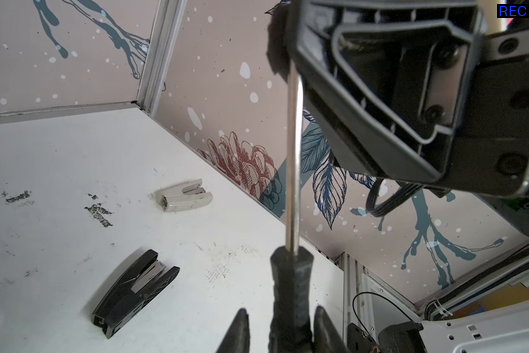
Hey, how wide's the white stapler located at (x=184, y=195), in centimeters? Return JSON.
{"estimate_cm": 5.5}
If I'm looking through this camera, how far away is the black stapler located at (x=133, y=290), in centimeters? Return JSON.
{"estimate_cm": 28.5}
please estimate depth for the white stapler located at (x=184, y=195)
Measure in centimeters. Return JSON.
{"estimate_cm": 43.7}
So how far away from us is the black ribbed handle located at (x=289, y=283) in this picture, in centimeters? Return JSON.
{"estimate_cm": 7.7}
